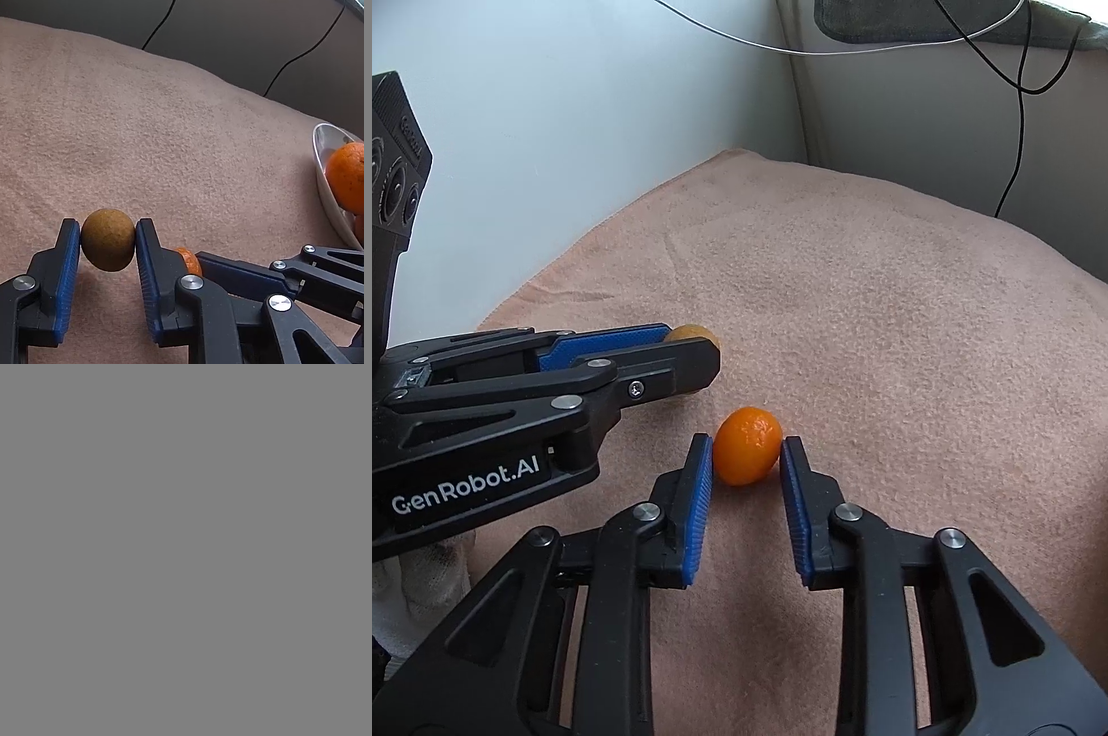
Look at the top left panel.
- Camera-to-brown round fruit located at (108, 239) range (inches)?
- approximately 5 in
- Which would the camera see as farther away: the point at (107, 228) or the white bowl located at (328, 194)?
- the white bowl located at (328, 194)
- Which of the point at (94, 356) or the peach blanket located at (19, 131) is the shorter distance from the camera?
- the point at (94, 356)
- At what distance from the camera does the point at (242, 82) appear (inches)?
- approximately 19 in
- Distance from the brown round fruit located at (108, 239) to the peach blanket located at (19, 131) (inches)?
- approximately 4 in
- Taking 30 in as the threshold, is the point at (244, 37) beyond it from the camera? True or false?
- false
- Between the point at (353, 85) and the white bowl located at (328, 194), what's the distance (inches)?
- approximately 18 in
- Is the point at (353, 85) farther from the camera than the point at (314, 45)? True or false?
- true
